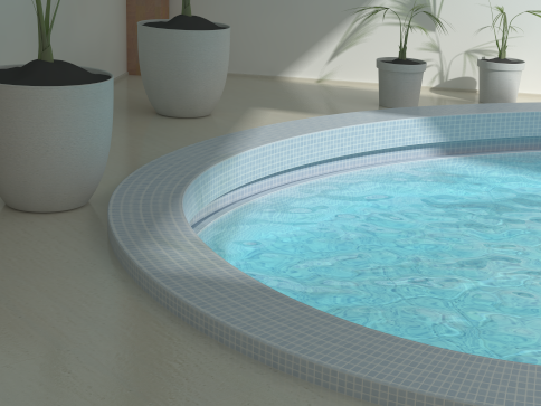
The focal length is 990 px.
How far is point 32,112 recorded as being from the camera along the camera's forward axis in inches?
185

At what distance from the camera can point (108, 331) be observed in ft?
12.0

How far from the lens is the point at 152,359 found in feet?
11.2

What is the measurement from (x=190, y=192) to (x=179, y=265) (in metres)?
1.24

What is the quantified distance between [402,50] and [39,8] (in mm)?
3771

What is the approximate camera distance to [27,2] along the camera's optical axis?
6.55 metres

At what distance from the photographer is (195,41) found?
6971 millimetres

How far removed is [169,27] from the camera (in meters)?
7.07

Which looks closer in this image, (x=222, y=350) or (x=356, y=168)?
(x=222, y=350)

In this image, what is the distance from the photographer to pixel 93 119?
15.9 ft

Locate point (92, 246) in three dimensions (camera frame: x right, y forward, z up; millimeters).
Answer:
(-784, 4523, -194)

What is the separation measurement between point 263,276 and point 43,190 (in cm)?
112

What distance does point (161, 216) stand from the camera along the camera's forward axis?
4715 millimetres

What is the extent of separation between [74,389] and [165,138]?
3.56 meters

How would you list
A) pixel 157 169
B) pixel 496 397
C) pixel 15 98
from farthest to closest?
pixel 157 169 → pixel 15 98 → pixel 496 397

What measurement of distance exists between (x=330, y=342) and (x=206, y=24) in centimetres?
425

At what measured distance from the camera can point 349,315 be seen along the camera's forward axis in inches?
176

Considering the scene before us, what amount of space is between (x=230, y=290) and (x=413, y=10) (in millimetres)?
4722

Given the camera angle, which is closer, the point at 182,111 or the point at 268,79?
the point at 182,111

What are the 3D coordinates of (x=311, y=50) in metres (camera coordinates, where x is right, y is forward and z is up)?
(0.37, 8.97, 1.37)

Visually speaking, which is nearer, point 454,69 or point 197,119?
point 197,119

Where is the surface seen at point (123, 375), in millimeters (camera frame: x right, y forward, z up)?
(-475, 3312, -562)

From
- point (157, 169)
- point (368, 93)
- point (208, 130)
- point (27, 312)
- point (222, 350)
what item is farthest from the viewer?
point (368, 93)
